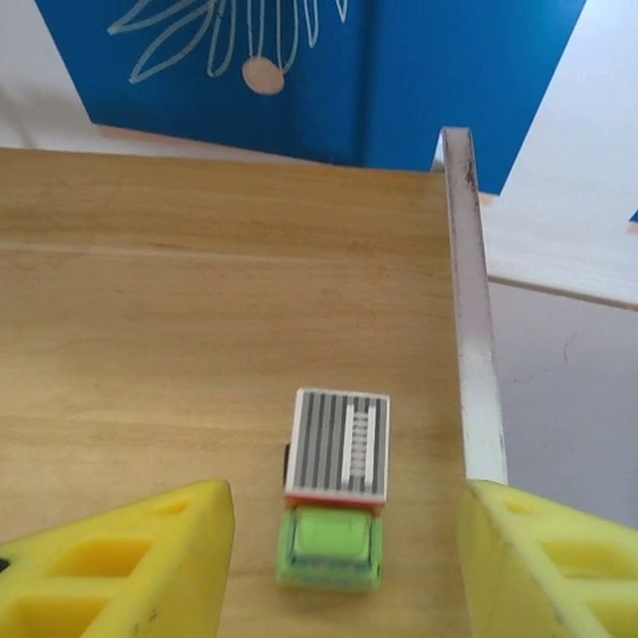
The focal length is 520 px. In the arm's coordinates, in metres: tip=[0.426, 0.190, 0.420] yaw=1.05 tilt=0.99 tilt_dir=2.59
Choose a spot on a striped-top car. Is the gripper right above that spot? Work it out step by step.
Striped-top car: at (336, 452)
Going straight down, the gripper lands at: (336, 536)
Offset right in the picture: about -0.001 m
Offset up in the picture: about 0.019 m
Picture right, in the arm's axes = (cos(yaw), sin(yaw)) = (cos(1.05), sin(1.05)) = (0.498, 0.867)
Picture up, in the arm's axes = (-sin(yaw), cos(yaw)) = (-0.867, 0.498)
Move = offset right * picture right + offset up * picture up = -0.001 * (0.498, 0.867) + 0.019 * (-0.867, 0.498) = (-0.017, 0.009) m
Goal = tip + move = (0.426, 0.190) + (-0.017, 0.009) = (0.409, 0.199) m
Length of the move = sqrt((-0.017)^2 + 0.009^2) = 0.019 m
Lined up (within 0.02 m)? 0.019 < 0.02, so yes
